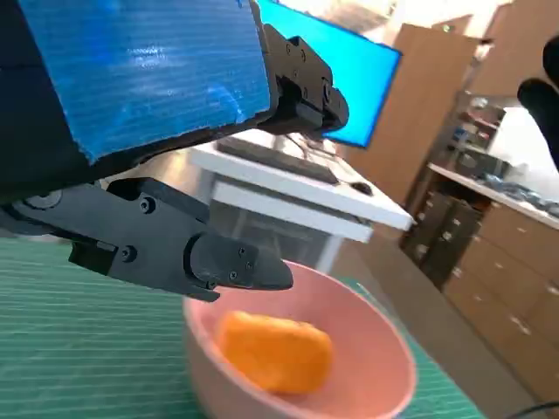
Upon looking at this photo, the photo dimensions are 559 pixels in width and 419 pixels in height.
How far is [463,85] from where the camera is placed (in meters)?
2.979

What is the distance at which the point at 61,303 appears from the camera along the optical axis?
1.070ft

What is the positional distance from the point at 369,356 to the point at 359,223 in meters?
0.809

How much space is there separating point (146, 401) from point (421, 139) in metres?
3.353

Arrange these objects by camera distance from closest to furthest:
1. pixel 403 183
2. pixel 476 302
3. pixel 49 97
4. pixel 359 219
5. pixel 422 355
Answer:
1. pixel 49 97
2. pixel 422 355
3. pixel 359 219
4. pixel 476 302
5. pixel 403 183

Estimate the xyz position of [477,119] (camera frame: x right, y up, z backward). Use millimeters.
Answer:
(1799, 838, -3071)

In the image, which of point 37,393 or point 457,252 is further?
point 457,252

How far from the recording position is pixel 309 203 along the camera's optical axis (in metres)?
1.100

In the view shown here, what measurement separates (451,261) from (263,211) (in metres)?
2.013

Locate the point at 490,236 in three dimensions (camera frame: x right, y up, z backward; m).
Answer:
(1.432, -0.165, -2.296)

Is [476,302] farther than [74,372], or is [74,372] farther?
[476,302]

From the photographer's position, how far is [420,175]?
10.441 ft

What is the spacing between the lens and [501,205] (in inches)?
90.39

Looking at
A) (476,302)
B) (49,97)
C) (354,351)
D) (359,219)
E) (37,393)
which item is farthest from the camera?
(476,302)

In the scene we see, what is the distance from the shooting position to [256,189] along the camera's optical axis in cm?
109.1

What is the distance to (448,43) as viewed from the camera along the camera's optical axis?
10.069 feet

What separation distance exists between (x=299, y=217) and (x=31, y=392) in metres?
0.897

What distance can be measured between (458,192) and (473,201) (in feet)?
0.673

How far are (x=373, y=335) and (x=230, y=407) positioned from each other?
0.546ft

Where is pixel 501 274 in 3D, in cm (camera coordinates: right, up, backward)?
(140.2, -39.5, -213.0)

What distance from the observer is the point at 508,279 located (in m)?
2.070

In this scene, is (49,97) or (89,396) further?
(89,396)

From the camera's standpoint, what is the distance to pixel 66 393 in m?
0.249
